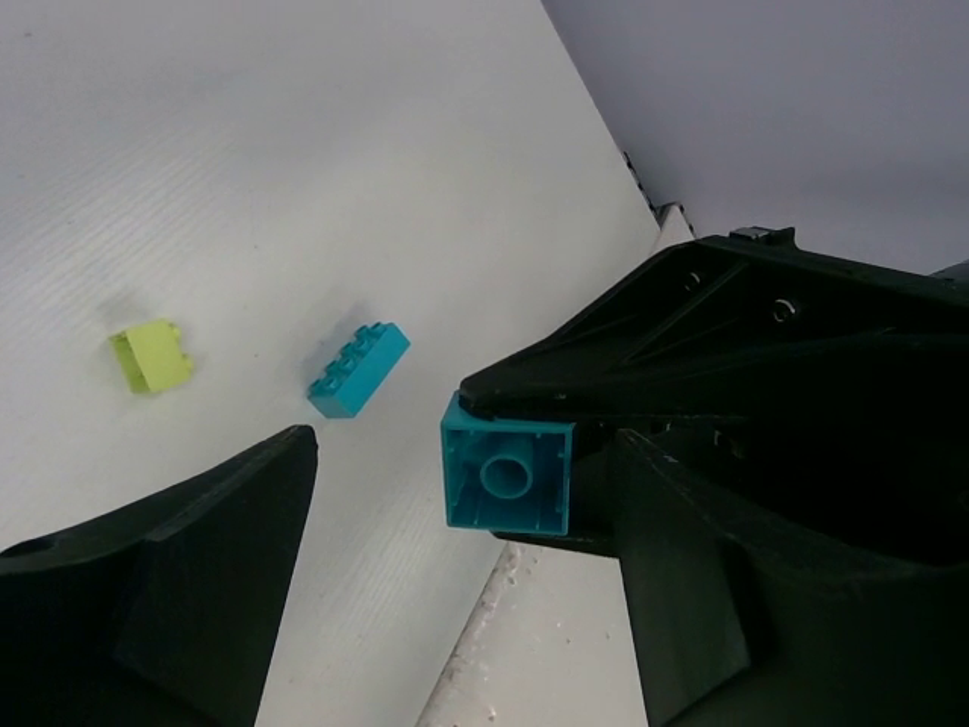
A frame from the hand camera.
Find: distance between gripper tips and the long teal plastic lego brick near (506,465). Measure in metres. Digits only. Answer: 0.014
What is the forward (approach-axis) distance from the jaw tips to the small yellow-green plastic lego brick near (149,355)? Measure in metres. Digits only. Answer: 0.095
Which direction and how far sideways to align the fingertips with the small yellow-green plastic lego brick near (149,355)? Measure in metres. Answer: left: 0.146
